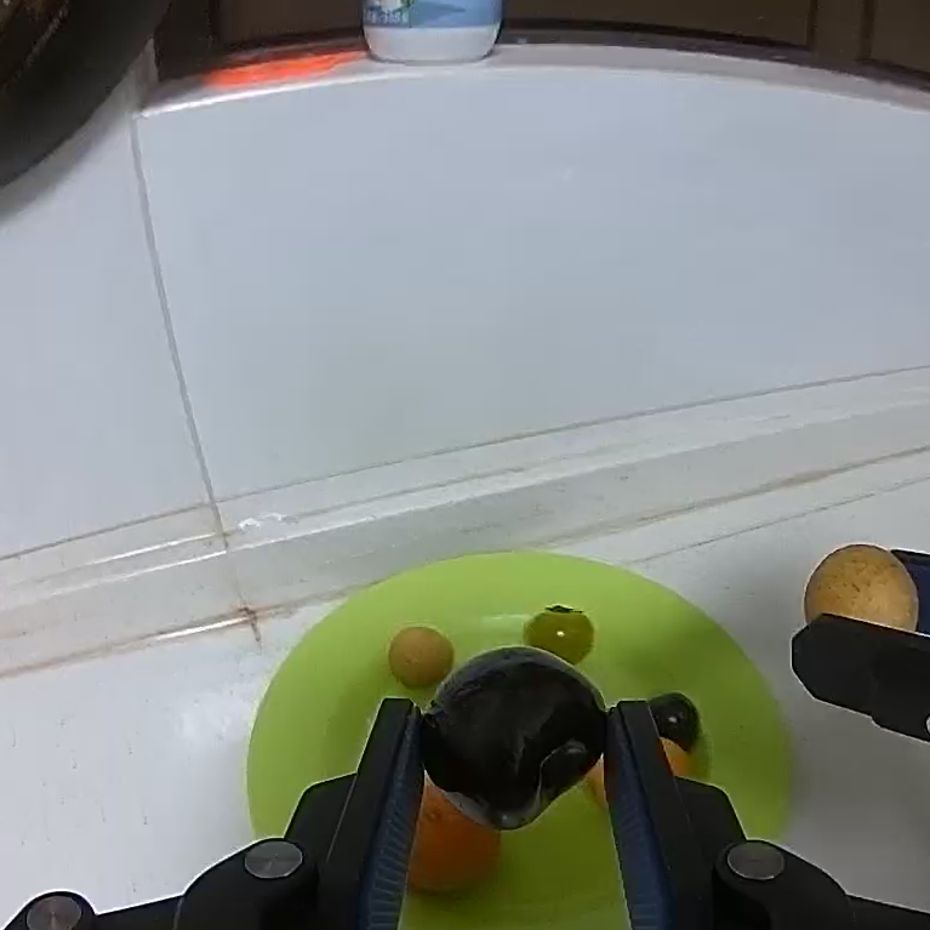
Q1. If they were matching objects, which would take up more pixels in this wrist-camera shot, the orange fruit at (457, 850) or the dark fruit at (518, 724)?
A1. the dark fruit

Q2. Would a student be correct in claiming the camera is closer to the orange fruit at (457, 850) than to the small tan fruit at (861, 581)?
A2. no

Q3. Which would be the incorrect pick if the instruction was 'take the one on the left in this view', the small tan fruit at (861, 581) or the dark fruit at (518, 724)?
A3. the small tan fruit

Q4. In the camera image, which one lacks the other on its left side: the dark fruit at (518, 724) or the small tan fruit at (861, 581)?
A4. the dark fruit

